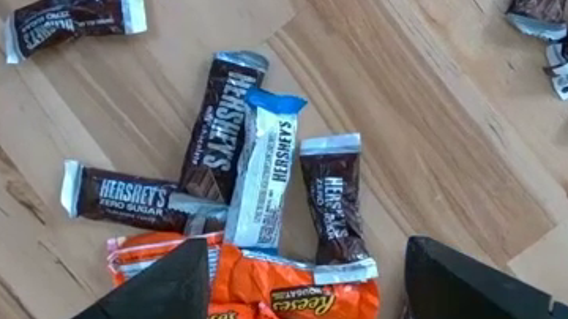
<question>Should the arm shift up or down, in the image from its camera, to be aimed at the orange candy near <289, 305>?</question>
<answer>Down, as the camera sees it.</answer>
<question>Along the gripper's axis, how far is the orange candy near <289, 305> ahead of the jaws?</question>
<answer>120 millimeters in the pointing direction.</answer>
